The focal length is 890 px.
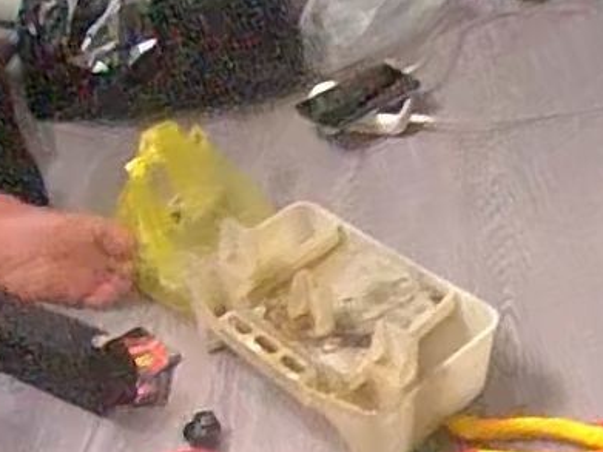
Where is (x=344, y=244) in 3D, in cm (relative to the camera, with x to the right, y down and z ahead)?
(4.1, 1.8, 86.2)

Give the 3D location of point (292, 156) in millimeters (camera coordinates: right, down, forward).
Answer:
(-12, -85, 1103)

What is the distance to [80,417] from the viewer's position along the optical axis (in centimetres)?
83.4

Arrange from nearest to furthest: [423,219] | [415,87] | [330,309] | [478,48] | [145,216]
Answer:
[330,309] < [145,216] < [423,219] < [415,87] < [478,48]

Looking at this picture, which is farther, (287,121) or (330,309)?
(287,121)

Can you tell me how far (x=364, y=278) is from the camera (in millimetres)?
810

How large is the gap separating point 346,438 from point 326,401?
42 mm

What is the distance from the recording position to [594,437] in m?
0.726

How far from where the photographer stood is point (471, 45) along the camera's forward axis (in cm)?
132.1

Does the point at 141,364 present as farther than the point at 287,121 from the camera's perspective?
No

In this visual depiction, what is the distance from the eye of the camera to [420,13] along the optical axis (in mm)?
1329

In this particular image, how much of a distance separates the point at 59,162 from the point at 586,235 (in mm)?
680

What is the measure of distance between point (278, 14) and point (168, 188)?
1.427 feet

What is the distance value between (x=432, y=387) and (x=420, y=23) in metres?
0.759

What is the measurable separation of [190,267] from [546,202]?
434 mm

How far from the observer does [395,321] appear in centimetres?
77.5

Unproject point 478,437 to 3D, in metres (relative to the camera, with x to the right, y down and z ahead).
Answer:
(0.146, 0.175, 0.740)

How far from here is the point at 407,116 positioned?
1119mm

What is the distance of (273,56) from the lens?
125.6 centimetres

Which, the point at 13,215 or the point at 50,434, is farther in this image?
the point at 13,215

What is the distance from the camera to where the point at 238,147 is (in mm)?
1099

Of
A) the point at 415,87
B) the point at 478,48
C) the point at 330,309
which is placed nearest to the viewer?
the point at 330,309

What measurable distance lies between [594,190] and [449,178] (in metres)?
0.171
